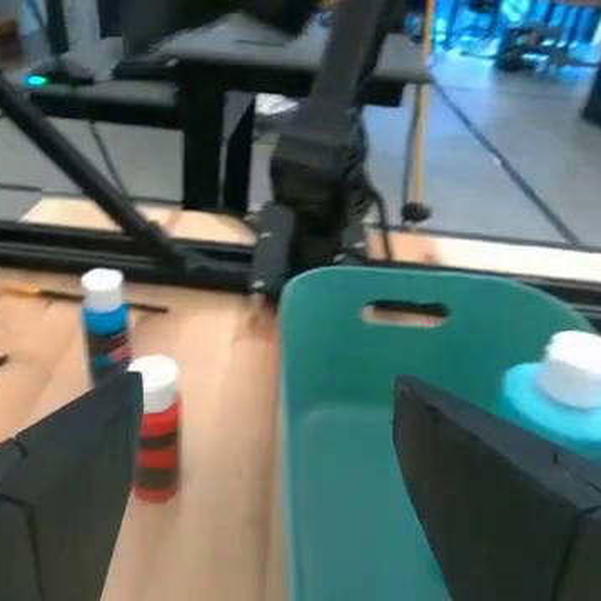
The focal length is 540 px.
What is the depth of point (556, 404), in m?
0.235
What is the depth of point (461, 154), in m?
3.565
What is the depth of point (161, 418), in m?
0.310
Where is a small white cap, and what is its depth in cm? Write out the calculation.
Position in the image: (156, 368)
Edge pixels: (149, 356), (167, 408)
Apparent size = sqrt((167 - 149)^2 + (408 - 356)^2) = 55 px
True size: about 3.1 cm
Depth = focal length * true size / apparent size = 540 * 3.1 / 55 = 30.4 cm
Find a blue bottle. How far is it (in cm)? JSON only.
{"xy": [560, 403], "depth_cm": 23.4}
